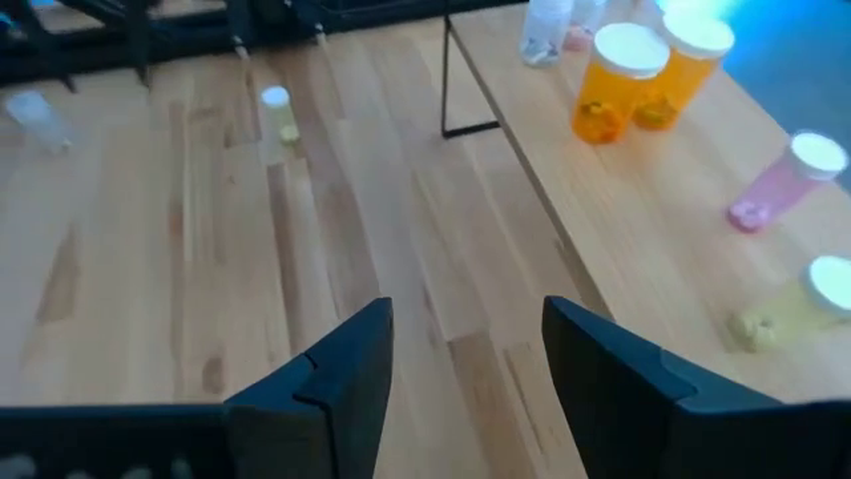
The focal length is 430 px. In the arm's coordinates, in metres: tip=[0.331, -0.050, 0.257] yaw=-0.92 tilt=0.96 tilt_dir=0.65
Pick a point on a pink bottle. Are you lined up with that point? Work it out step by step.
Pink bottle: pixel (785, 180)
Going straight down, the gripper lands at: (447, 461)
Gap right in the picture ≈ 0.179 m
Gap up in the picture ≈ 0.111 m
Picture right, in the arm's axes = (cos(yaw), sin(yaw)) = (cos(-0.92), sin(-0.92)) = (0.606, -0.796)
Picture up, in the arm's axes = (-sin(yaw), cos(yaw)) = (0.796, 0.606)
Move = gap right · picture right + gap up · picture up = 0.179 · (0.606, -0.796) + 0.111 · (0.796, 0.606) = (0.197, -0.075) m
Goal = tip + move = (0.331, -0.050) + (0.197, -0.075) = (0.528, -0.125) m
Length of the move = √(0.197² + (-0.075)²) = 0.211 m
Lined up (within 0.02 m)? 0.211 ≥ 0.02, so no
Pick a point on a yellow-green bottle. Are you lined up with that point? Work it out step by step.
Yellow-green bottle: pixel (798, 300)
Going straight down, the gripper lands at: (447, 461)
Gap right in the picture ≈ 0.152 m
Gap up in the picture ≈ 0.040 m
Picture right, in the arm's axes = (cos(yaw), sin(yaw)) = (cos(-0.92), sin(-0.92)) = (0.606, -0.796)
Picture up, in the arm's axes = (-sin(yaw), cos(yaw)) = (0.796, 0.606)
Move = gap right · picture right + gap up · picture up = 0.152 · (0.606, -0.796) + 0.040 · (0.796, 0.606) = (0.124, -0.097) m
Goal = tip + move = (0.331, -0.050) + (0.124, -0.097) = (0.455, -0.147) m
Length of the move = √(0.124² + (-0.097)²) = 0.157 m
Lined up (within 0.02 m)? 0.157 ≥ 0.02, so no
